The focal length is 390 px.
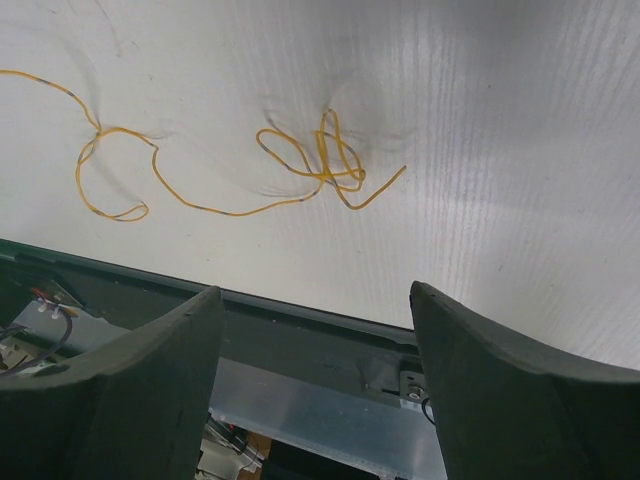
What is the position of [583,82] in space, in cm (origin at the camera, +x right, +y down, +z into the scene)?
(8.7, -5.4, 12.8)

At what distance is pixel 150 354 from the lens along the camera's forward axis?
0.084m

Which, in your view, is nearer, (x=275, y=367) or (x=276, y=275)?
(x=276, y=275)

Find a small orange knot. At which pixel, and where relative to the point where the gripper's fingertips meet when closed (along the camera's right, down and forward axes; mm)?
[325,165], offset (3, -57, 44)

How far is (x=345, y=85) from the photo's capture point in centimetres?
15.8

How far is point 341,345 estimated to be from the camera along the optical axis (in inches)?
13.62

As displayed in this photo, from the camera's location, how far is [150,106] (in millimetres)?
202

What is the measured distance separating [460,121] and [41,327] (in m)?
0.835

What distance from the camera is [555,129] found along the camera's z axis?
143 millimetres

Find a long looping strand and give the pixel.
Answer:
(153, 162)

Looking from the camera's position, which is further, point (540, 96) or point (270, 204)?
point (270, 204)

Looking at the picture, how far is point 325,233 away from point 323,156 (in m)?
0.058

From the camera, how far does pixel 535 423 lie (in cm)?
6.4

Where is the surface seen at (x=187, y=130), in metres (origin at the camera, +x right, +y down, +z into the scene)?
(-0.071, -0.061, 0.207)

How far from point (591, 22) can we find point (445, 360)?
11.0cm

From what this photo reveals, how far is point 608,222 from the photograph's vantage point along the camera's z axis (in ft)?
0.544

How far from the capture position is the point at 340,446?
2.183 feet

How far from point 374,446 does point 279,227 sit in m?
0.472

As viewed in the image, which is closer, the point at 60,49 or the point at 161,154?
the point at 60,49
